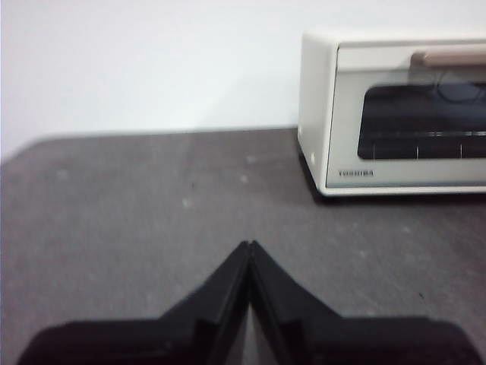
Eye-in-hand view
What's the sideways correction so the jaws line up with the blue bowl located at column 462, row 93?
8.8 inches right

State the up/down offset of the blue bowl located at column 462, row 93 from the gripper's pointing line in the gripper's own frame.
1.3 inches up

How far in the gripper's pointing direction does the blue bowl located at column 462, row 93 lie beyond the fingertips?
10.6 inches

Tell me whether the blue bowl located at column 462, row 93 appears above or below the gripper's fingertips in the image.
above

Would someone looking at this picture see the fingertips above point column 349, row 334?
yes

